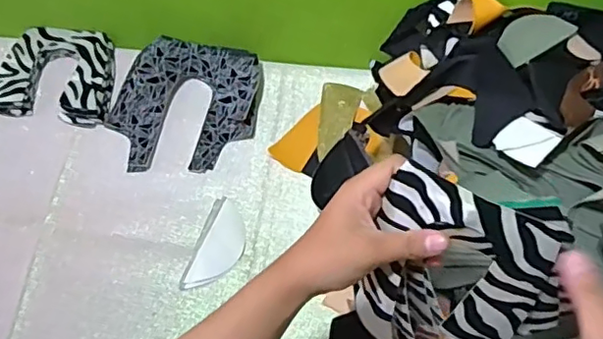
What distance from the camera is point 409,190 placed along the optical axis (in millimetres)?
404

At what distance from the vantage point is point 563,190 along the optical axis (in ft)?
1.793

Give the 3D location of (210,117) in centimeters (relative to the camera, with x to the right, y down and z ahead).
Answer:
(-11.8, -6.5, 77.2)

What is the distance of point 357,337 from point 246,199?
215mm

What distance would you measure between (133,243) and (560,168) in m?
0.477

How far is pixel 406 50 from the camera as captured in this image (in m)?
0.718

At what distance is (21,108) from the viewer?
0.793m

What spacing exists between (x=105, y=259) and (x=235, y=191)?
0.176 meters

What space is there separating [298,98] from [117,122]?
240 mm

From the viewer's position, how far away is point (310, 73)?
81.3 centimetres

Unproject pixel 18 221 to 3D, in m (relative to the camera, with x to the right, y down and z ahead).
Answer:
(-0.352, 0.066, 0.728)

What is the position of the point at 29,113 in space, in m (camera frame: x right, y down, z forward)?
(-0.364, -0.073, 0.796)

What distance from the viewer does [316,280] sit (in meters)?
0.406

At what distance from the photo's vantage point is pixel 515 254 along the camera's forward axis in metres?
0.390

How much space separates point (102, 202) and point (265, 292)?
1.315ft

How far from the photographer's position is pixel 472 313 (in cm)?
42.9

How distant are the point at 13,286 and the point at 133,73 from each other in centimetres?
31.0

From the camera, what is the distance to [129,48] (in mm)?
865
